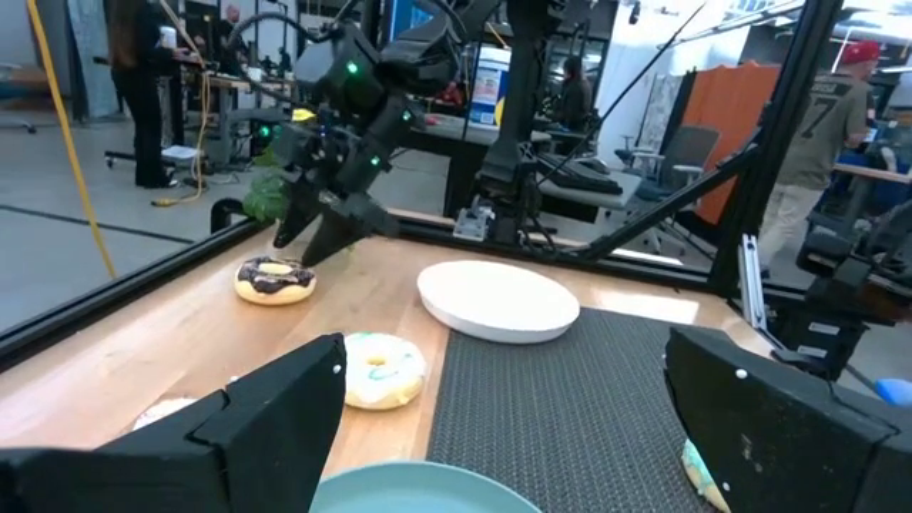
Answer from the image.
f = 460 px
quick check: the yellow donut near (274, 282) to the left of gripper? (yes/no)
yes

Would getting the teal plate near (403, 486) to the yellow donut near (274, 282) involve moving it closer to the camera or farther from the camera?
farther

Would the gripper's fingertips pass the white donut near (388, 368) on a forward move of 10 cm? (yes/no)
no

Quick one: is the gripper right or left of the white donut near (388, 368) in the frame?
right

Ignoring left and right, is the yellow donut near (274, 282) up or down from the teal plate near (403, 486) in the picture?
up

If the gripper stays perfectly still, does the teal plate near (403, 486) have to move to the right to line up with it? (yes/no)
yes

